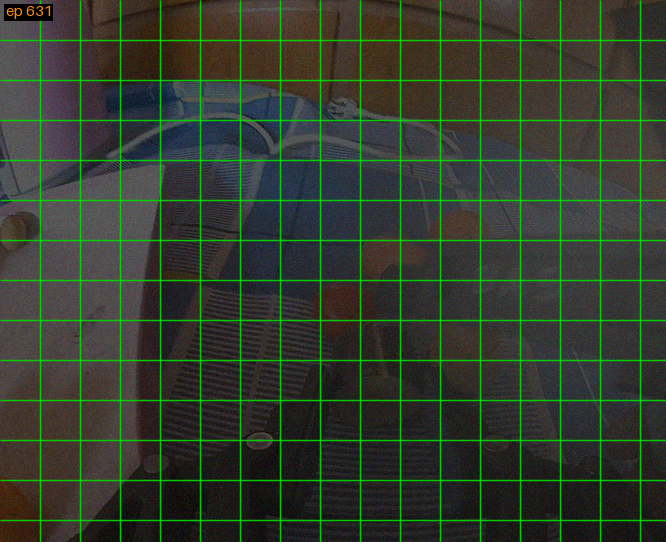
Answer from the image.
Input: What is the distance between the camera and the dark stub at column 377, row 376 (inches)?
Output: 4.0 inches
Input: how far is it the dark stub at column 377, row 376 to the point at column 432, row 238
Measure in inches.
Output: 4.9 inches
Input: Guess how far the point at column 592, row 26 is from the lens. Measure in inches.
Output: 11.2 inches
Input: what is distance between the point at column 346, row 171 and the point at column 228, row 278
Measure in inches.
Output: 5.6 inches
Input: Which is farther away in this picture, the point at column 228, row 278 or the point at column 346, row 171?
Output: the point at column 346, row 171
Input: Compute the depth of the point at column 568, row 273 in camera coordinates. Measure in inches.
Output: 1.7 inches
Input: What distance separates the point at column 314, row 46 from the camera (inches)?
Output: 14.4 inches
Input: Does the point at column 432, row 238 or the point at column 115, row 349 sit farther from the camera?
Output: the point at column 432, row 238
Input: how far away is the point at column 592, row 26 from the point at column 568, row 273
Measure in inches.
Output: 20.7 inches
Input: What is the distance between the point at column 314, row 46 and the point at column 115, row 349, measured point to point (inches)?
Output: 15.6 inches
